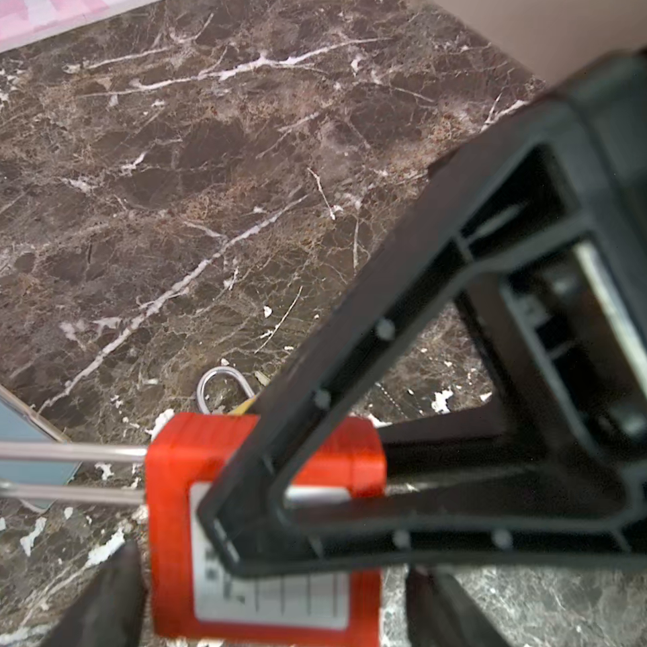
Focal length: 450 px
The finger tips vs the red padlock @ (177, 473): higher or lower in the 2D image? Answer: lower
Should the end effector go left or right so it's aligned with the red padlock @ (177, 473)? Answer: left
